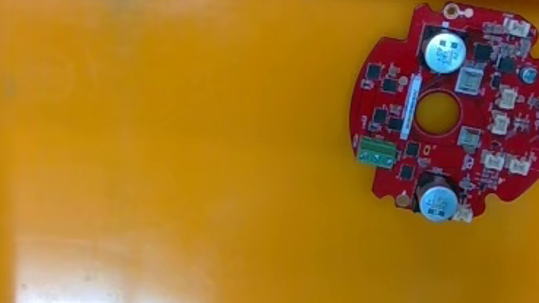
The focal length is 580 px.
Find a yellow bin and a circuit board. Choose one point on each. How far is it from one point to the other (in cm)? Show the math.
Yellow bin: pixel (171, 3), depth ≈ 23.2 cm
Circuit board: pixel (510, 113), depth ≈ 24.2 cm
Gap across the image ≈ 14.8 cm
Depth gap = 24.2 - 23.2 = 1.0 cm
Straight-line distance = sqrt(gap across the image^2 + depth gap^2) = sqrt(14.8^2 + 1.0^2) = 14.8 cm
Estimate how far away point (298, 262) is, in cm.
27.8
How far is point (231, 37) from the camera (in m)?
0.24
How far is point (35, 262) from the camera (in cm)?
27.2
